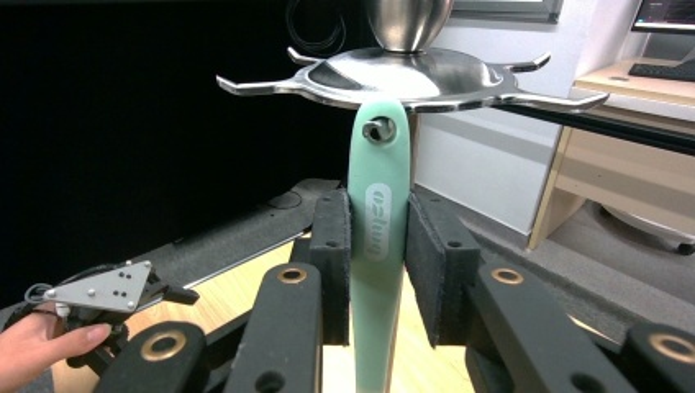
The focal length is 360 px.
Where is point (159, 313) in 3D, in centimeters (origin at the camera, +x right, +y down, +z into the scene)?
(-28.2, 17.7, 53.4)

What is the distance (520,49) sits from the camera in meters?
1.326

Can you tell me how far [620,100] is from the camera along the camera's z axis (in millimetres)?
1132

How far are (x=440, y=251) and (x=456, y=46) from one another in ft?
5.421

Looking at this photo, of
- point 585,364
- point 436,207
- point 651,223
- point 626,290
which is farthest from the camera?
point 651,223

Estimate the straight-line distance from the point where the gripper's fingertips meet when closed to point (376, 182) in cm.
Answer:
1.9

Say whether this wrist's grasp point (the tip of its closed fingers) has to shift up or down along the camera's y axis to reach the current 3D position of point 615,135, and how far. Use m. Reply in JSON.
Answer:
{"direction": "up", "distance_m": 0.167}

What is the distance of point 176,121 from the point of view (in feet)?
4.360

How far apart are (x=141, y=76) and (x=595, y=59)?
5.274 ft

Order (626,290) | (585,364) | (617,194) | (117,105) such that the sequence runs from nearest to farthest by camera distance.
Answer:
(585,364)
(117,105)
(617,194)
(626,290)

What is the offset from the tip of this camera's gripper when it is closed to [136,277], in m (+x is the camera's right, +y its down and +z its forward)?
(-0.222, 0.076, 0.247)

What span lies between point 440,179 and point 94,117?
1.486 meters

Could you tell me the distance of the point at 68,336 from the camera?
0.324 m

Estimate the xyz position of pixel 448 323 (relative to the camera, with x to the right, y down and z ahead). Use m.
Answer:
(0.023, 0.028, 0.079)

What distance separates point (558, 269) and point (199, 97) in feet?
5.309

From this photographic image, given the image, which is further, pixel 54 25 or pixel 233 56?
pixel 233 56

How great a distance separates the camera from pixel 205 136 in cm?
142.9

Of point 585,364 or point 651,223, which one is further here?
point 651,223

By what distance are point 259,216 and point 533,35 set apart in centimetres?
138.2

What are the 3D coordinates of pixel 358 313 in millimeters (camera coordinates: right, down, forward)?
(4, 40, 120)

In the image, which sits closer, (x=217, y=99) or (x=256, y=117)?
(x=217, y=99)

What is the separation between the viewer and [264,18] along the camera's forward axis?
1393mm

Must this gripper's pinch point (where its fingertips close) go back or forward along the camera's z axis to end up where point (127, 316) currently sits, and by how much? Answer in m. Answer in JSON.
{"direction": "forward", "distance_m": 0.244}

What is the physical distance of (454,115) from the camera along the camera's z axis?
5.388 ft

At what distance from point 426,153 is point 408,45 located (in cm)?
176.9

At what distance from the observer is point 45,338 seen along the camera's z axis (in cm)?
32.9

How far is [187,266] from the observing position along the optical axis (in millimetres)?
1441
